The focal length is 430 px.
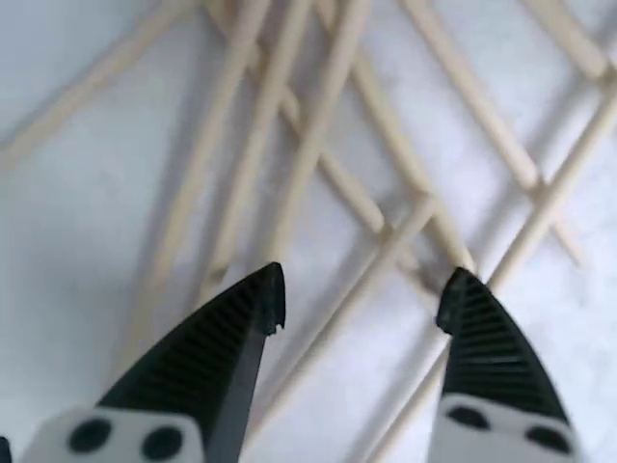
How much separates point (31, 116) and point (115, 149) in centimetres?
2.4

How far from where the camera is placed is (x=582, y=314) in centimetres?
13.0

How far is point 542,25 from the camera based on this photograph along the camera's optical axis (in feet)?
0.363

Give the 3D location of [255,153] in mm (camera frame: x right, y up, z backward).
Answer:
(-18, 22, -121)

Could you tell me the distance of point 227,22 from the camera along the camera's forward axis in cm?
11.3

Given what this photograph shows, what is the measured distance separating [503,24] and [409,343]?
3.65 inches

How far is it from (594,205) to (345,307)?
0.249 ft

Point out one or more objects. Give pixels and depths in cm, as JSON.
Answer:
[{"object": "chopsticks", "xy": [318, 125], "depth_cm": 11.8}]

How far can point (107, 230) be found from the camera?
0.128 metres

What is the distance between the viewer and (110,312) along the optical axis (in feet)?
0.442

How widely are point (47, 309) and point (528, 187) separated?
147 millimetres

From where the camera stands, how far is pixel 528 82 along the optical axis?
11.4 centimetres

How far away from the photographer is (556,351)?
0.134 meters

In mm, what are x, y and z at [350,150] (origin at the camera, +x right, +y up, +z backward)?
(9, 22, -119)

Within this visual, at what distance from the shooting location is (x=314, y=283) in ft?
0.426
